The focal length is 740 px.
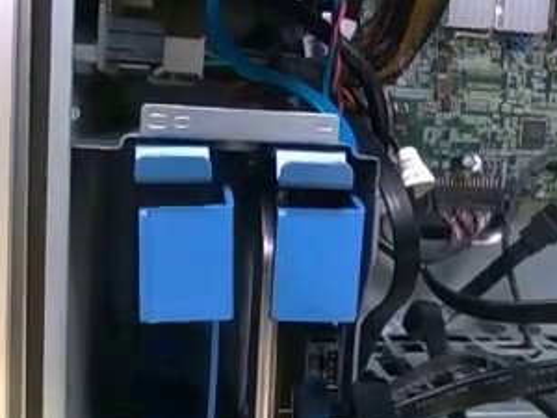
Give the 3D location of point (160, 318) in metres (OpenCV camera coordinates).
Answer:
(-0.026, 0.024, 0.163)

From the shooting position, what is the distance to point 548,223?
11.46 inches

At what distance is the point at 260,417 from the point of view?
0.582ft

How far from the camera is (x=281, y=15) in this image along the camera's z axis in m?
0.23

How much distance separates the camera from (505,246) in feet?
1.01

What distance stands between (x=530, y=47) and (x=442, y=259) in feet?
0.32

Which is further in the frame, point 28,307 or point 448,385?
point 28,307

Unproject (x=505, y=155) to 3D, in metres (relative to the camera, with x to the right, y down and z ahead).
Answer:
(0.098, -0.023, 0.314)

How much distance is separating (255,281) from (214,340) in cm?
3.7

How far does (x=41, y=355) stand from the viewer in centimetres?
14.8

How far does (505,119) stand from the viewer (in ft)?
1.02

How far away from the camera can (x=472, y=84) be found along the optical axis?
0.31m

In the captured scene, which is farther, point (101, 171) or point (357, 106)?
point (357, 106)

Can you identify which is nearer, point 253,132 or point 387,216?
point 253,132

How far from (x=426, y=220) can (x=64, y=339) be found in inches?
7.55

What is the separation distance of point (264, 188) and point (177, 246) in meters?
0.02

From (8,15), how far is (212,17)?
0.397ft

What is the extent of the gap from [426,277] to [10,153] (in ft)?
0.59

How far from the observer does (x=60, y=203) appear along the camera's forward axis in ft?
0.47

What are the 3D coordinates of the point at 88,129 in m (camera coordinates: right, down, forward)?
(-0.044, -0.018, 0.168)

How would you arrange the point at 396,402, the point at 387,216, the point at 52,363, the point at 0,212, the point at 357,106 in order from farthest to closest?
the point at 0,212, the point at 357,106, the point at 387,216, the point at 396,402, the point at 52,363

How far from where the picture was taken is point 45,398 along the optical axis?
15.0 cm

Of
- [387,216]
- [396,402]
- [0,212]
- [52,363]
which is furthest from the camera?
[0,212]
